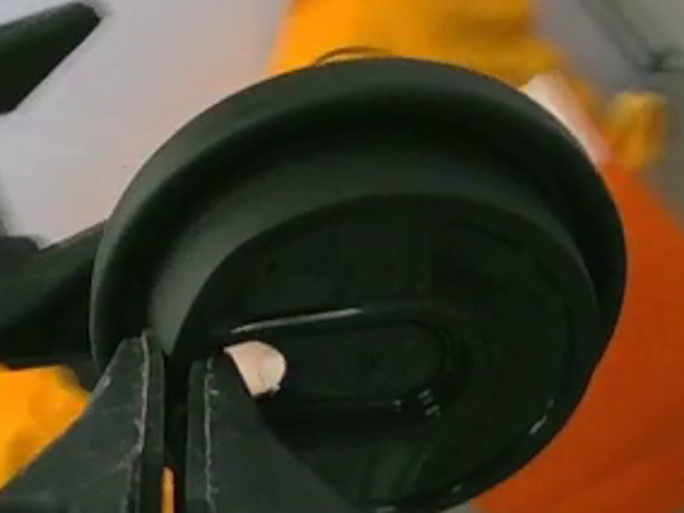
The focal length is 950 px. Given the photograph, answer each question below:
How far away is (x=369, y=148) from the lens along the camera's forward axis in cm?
13.4

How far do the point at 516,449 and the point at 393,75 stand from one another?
67 mm

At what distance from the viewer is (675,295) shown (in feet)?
1.857

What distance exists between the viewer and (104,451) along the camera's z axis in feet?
0.302

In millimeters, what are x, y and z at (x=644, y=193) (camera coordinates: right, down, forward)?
(160, -34, 533)

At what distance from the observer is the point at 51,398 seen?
0.826 metres

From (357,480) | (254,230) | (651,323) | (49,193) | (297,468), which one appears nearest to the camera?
(297,468)

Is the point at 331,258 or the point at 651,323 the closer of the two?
the point at 331,258

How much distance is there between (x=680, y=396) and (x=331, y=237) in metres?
0.528

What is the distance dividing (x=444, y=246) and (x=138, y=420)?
0.177 feet

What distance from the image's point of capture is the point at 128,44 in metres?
0.872

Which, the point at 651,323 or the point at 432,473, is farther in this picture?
the point at 651,323

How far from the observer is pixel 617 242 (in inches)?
6.02

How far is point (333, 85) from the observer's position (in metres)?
0.134

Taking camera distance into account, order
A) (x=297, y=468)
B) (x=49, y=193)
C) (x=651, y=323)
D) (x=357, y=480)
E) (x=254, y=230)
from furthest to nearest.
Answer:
(x=49, y=193) > (x=651, y=323) > (x=357, y=480) > (x=254, y=230) > (x=297, y=468)

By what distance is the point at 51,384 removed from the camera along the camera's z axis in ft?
2.727

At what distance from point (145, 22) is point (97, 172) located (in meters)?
0.150

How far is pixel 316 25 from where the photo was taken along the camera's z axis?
32.56 inches

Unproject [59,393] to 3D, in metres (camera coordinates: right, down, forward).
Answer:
(-0.255, 0.124, 0.825)

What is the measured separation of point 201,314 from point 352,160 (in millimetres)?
31

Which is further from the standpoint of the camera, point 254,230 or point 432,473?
point 432,473

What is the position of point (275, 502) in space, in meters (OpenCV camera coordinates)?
(-0.006, 0.021, 0.082)

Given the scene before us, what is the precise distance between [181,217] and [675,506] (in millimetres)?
615
